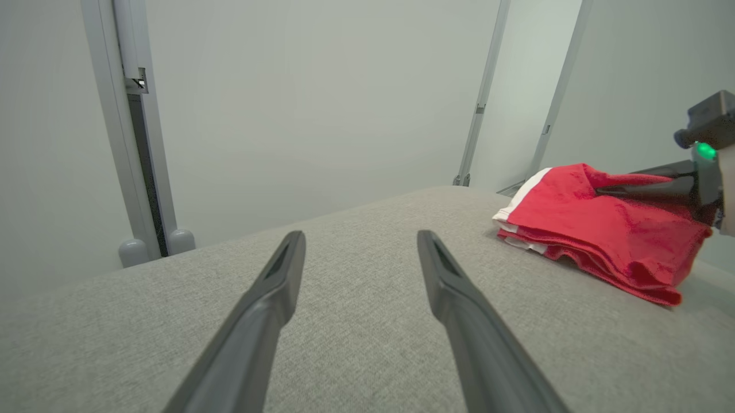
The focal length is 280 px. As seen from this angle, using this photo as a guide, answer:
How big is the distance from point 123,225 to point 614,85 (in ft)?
4.360

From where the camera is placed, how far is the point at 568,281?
0.833 ft

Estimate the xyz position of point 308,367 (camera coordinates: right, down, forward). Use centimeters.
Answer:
(-3.2, 7.7, 14.5)

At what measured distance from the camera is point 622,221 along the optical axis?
0.262 meters

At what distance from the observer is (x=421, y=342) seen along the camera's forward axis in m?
0.168

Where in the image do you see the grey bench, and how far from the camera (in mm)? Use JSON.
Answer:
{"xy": [115, 322], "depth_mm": 163}

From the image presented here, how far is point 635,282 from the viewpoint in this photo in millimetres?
245

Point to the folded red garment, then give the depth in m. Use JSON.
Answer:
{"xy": [602, 241], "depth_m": 0.260}

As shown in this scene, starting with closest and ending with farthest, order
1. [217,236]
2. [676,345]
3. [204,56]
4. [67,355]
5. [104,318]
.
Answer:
[67,355] < [104,318] < [676,345] < [204,56] < [217,236]

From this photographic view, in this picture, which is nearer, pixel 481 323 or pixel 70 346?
pixel 481 323

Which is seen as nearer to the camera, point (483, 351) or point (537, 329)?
point (483, 351)

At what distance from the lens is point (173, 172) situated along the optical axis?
1.520 ft

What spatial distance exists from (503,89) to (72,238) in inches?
50.37

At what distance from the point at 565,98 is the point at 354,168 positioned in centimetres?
81.1

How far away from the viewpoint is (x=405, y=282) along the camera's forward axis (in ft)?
0.741

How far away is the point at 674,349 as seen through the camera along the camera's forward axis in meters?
0.187

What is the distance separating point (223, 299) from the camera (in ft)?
0.622

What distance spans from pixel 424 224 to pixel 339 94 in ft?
1.372

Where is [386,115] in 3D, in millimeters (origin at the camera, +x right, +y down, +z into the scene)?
(43, -274, 746)
